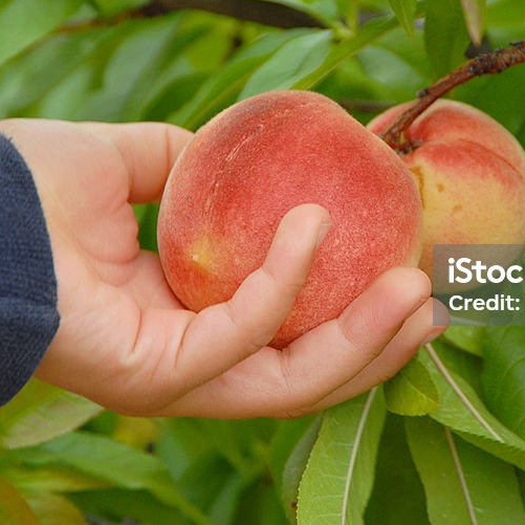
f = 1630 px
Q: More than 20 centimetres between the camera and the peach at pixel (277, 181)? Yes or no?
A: yes
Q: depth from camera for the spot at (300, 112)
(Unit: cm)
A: about 42.5 centimetres
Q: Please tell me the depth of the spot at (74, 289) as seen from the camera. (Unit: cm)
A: about 42.0 centimetres
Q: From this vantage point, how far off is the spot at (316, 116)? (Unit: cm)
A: about 42.4 centimetres
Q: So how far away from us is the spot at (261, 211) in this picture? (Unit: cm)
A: about 41.1 centimetres
